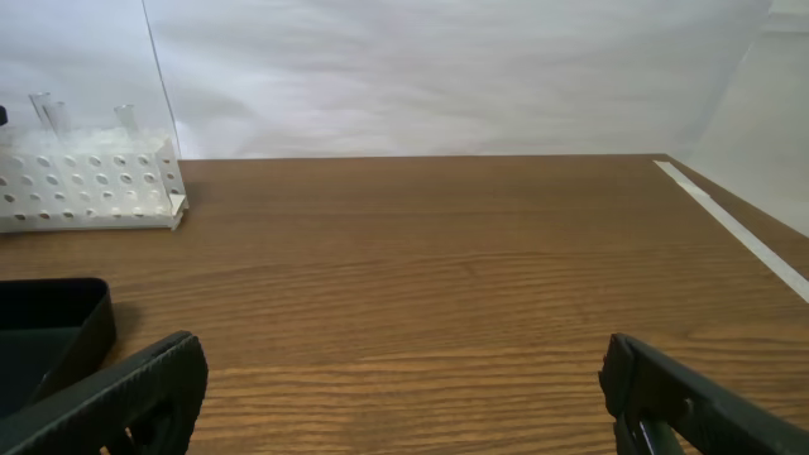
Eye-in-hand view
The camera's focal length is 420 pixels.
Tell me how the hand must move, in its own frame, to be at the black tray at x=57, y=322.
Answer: 0.269 meters left, 0.138 meters down and 0.166 meters forward
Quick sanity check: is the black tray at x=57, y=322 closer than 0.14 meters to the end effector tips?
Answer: nope
